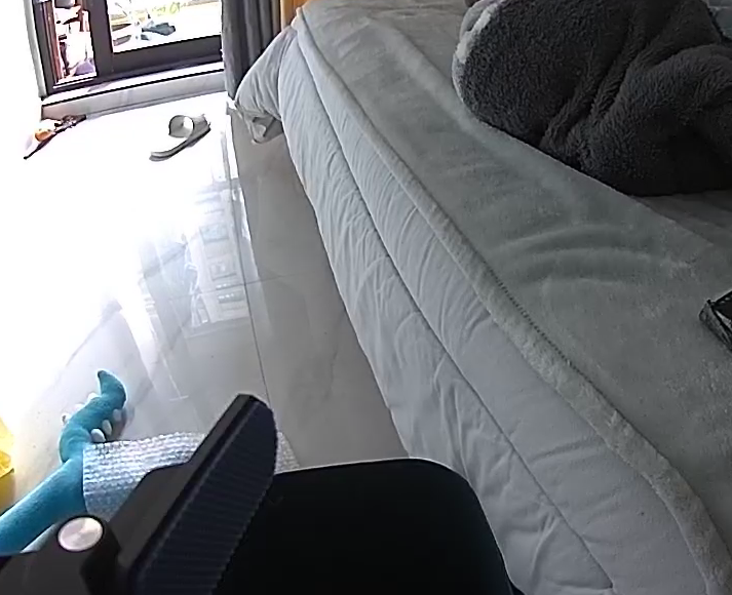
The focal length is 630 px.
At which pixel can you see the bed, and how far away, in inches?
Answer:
(487, 267), 16.7in
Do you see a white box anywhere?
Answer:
no
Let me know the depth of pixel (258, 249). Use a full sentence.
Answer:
In camera coordinates, pixel (258, 249) has a depth of 50.5in.
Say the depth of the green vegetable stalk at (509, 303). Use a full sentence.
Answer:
I can't see the green vegetable stalk here.
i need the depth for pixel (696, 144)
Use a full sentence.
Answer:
In this image, the depth of pixel (696, 144) is roughly 17.6in.
